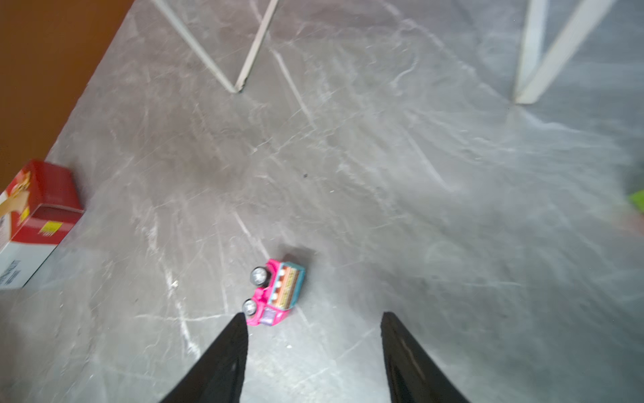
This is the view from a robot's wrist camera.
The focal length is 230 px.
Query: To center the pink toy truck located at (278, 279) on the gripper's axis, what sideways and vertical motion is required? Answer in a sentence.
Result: Aligning the claw with the pink toy truck located at (278, 279) in the gripper's own frame takes 0.025 metres left and 0.042 metres down.
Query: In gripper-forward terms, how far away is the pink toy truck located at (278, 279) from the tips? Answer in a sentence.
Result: Measured along the approach axis, the fingertips are short of the pink toy truck located at (278, 279) by 0.064 metres.
